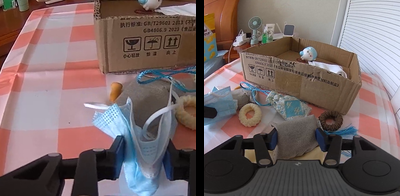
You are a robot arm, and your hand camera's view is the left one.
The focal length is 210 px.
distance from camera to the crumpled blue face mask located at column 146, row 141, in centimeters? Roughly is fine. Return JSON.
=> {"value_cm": 13}
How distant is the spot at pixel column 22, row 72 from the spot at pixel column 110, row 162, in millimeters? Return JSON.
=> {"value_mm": 211}
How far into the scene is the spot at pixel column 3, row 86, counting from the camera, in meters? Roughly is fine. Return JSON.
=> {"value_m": 0.26}
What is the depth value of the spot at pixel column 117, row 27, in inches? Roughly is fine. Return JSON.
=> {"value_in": 8}
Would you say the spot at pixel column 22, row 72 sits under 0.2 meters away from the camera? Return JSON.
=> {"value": false}
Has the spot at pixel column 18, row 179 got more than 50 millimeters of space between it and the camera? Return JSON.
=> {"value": true}
